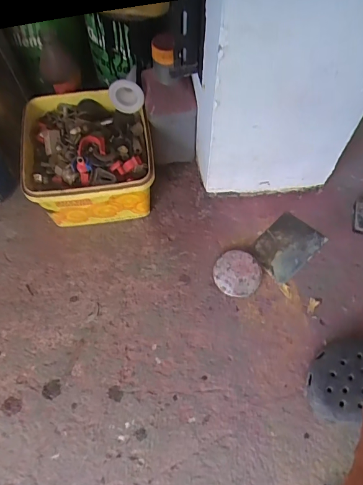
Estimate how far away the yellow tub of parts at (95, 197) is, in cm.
63.1
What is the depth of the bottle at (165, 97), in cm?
62.4
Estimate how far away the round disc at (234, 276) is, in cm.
61.7
